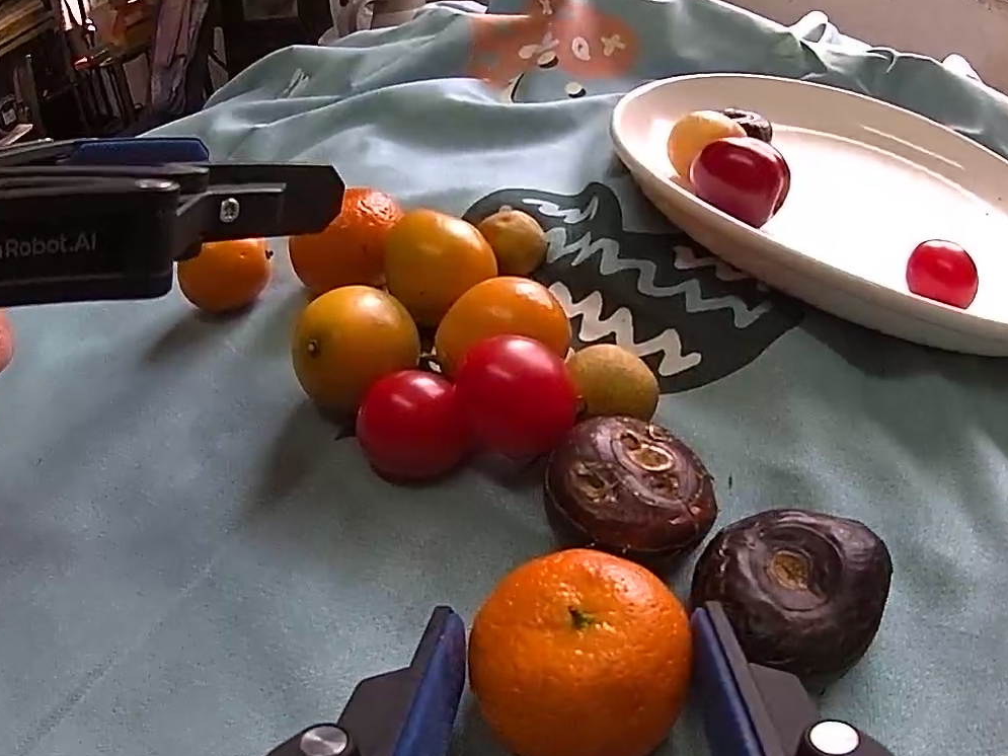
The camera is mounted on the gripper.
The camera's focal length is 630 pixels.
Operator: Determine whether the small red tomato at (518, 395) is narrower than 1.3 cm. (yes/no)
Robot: no
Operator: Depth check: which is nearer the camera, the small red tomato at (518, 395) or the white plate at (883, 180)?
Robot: small red tomato
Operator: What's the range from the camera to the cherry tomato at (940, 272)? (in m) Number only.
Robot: 0.195
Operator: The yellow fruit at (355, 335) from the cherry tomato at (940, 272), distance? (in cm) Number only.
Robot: 20.1
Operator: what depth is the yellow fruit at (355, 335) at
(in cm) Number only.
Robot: 16.0
